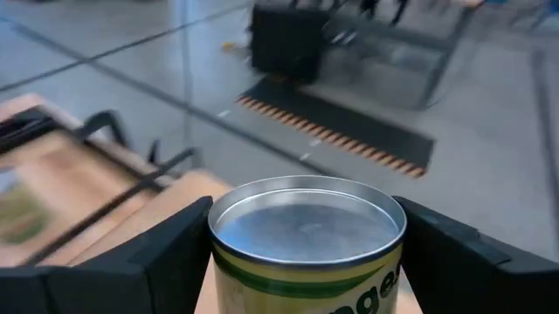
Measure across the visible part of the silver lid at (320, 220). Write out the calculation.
Actual span: about 6.4 cm
Edges: (209, 220), (405, 220)
Span in the image = 405 - 209 = 196 px
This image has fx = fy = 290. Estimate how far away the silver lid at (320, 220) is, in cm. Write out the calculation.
Depth = focal length * actual span / span in the image = 290 * 6.4 / 196 = 9.5 cm
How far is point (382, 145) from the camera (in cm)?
204.2
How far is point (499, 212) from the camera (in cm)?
169.2
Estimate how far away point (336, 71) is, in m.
2.807
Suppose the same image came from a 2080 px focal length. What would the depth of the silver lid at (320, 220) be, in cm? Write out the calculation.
Depth = focal length * actual span / span in the image = 2080 * 6.4 / 196 = 67.9 cm
